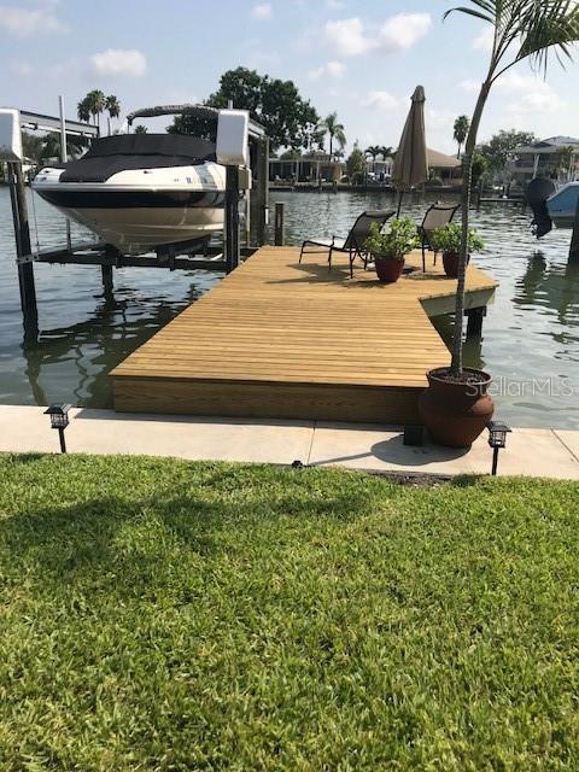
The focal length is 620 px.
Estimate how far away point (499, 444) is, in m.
3.516
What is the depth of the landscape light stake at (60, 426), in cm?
373.2
